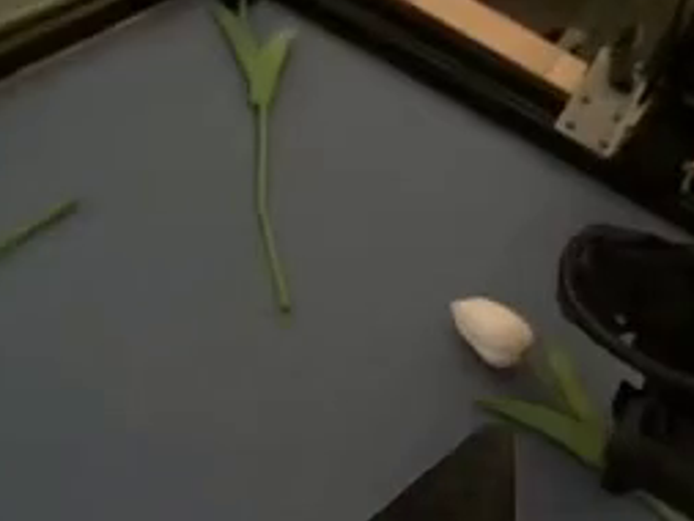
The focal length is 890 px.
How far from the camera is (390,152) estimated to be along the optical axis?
62.2 centimetres

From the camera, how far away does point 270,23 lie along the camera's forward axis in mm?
696

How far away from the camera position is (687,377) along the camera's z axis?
0.36 m

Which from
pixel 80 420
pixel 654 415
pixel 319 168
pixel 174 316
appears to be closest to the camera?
pixel 654 415

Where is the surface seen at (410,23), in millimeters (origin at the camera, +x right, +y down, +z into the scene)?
(54, -192, 741)

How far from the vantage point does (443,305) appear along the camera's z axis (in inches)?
20.61

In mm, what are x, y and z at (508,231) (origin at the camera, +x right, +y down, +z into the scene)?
(109, -20, 595)

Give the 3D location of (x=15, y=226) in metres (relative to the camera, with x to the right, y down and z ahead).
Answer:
(-0.158, -0.015, 0.483)

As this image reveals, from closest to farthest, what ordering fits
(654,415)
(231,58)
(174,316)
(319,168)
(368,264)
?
(654,415) < (174,316) < (368,264) < (319,168) < (231,58)

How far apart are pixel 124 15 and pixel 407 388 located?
33.7 cm

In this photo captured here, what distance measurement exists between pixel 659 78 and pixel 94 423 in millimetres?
457

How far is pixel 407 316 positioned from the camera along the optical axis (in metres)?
0.51

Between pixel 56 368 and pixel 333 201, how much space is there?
20.3cm

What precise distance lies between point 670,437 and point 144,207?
0.31m

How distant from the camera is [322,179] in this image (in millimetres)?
579

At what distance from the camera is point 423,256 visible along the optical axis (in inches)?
21.76

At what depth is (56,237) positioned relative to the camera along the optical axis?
485 millimetres

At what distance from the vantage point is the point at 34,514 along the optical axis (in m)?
0.37

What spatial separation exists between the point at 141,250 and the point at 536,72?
1.289 ft

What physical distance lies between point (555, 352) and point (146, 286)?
229mm

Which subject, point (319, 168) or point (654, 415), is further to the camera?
point (319, 168)

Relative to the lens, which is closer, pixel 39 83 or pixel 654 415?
pixel 654 415

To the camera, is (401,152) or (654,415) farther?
(401,152)
